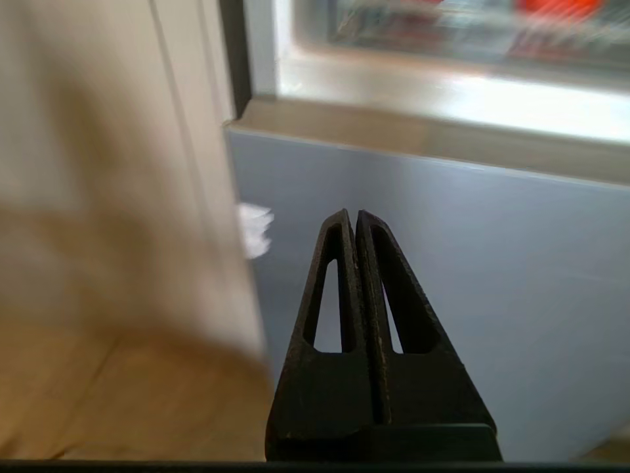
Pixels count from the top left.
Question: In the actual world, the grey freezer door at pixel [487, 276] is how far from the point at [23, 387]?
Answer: around 1.09 m

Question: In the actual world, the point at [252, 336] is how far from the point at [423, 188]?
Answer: around 0.61 m

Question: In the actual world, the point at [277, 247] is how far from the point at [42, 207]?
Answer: around 0.47 m

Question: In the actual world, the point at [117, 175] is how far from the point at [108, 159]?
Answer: around 0.03 m

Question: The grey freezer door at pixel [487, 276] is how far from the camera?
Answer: around 0.47 m

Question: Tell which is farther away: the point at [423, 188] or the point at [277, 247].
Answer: the point at [277, 247]

